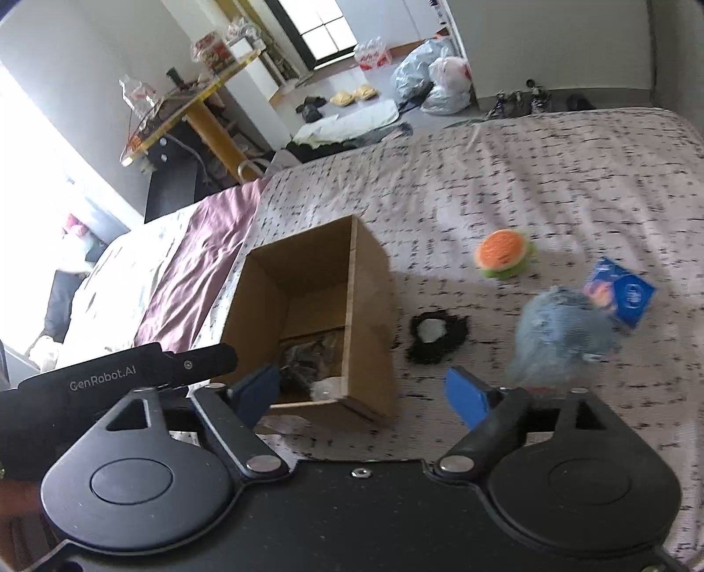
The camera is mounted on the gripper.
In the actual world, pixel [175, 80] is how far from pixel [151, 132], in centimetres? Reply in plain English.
As the crow flies, pixel [175, 80] to pixel [151, 132] is 24.8 cm.
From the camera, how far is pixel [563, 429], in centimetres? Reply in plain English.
From the viewpoint of this photo, pixel [563, 429] is 6.2 cm away.
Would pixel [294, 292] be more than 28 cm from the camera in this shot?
Yes
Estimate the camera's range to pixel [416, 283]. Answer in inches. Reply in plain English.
In this image, the depth of pixel [416, 283] is roughly 14.3 in.
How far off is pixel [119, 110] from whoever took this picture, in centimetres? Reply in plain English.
Seen from the camera, pixel [119, 110] lies at a depth of 112.2 cm.
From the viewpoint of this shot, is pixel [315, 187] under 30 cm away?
No
